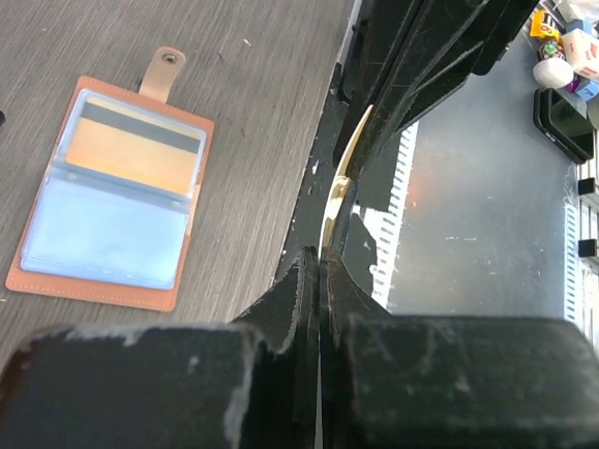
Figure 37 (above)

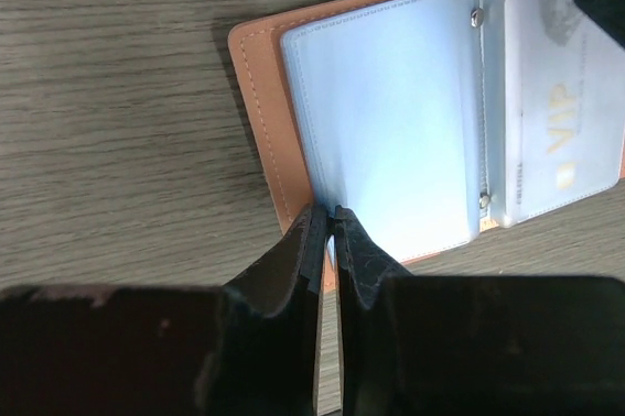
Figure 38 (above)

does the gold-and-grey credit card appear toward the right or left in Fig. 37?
Left
